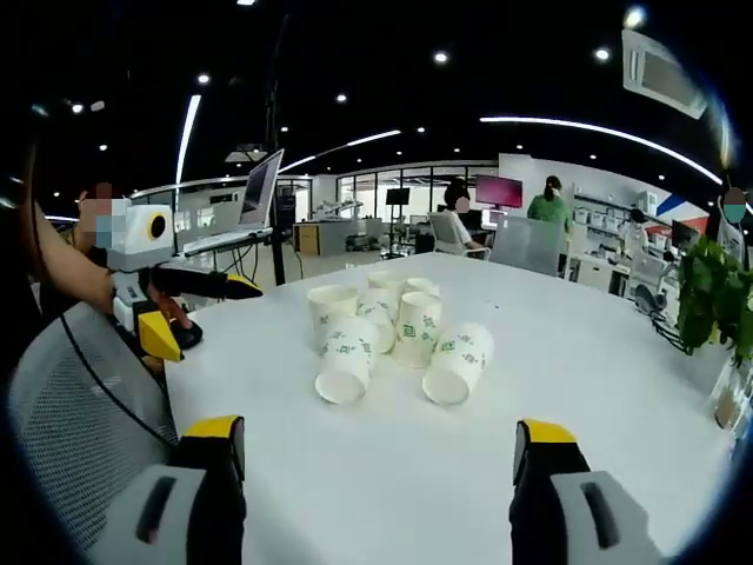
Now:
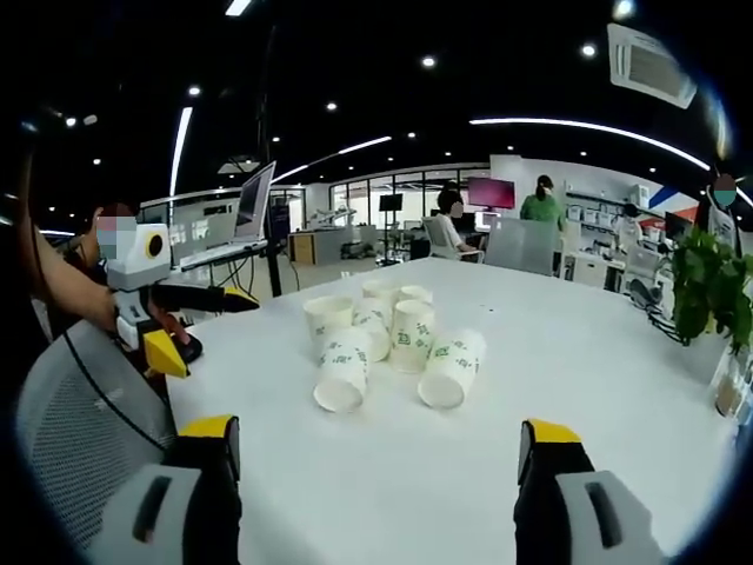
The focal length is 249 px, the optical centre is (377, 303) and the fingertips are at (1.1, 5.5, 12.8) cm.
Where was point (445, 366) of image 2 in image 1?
[451, 361]
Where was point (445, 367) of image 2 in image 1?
[450, 362]
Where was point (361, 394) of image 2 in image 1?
[364, 387]
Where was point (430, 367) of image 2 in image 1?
[435, 362]
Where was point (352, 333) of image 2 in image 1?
[356, 323]
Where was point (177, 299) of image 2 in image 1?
[177, 283]
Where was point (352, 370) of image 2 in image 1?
[356, 361]
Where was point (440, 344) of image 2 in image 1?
[446, 338]
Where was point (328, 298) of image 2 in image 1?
[333, 287]
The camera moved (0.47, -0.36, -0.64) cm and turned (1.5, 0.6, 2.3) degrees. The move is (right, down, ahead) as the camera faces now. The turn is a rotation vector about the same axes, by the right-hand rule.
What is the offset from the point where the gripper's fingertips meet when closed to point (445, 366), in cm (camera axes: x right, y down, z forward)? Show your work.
In image 1: (451, 361)
Lens distortion: small
With the camera's turn undone = (451, 361) rotated by (-1.5, -0.6, -2.3) degrees = (451, 365)
Shift in x = 451 - 445 = 6 px, too small to triangulate
Estimated depth ≈ 24.2 cm
Right of the camera ≈ 6.9 cm
Down from the camera ≈ 6.5 cm
Offset = (right, down, depth) - fingertips = (6.9, 6.5, 24.2) - (1.1, 5.5, 12.8) = (5.8, 1.0, 11.4) cm
Would the fingertips close on that exact spot? no
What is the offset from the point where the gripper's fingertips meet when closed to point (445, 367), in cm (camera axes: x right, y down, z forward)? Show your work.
In image 1: (450, 362)
Lens distortion: small
With the camera's turn undone = (450, 362) rotated by (-1.5, -0.6, -2.3) degrees = (450, 366)
Shift in x = 450 - 445 = 5 px, too small to triangulate
Estimated depth ≈ 24.1 cm
Right of the camera ≈ 6.9 cm
Down from the camera ≈ 6.6 cm
Offset = (right, down, depth) - fingertips = (6.9, 6.6, 24.1) - (1.1, 5.5, 12.8) = (5.8, 1.1, 11.3) cm
Would the fingertips close on that exact spot? no
